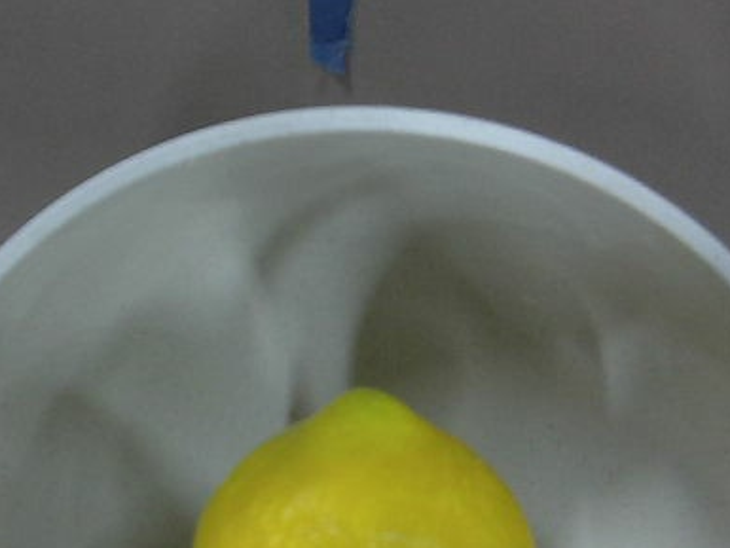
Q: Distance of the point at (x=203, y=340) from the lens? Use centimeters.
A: Roughly 18.4 cm.
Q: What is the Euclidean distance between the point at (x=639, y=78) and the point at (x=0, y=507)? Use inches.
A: About 6.0 in apart.
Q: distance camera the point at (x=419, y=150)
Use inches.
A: It's roughly 5.5 in from the lens.
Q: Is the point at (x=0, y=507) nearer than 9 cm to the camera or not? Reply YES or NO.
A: NO
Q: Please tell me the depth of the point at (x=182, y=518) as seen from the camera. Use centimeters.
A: It's about 19.0 cm away.
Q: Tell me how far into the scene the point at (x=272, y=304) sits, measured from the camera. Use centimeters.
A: 18.8 cm or so.
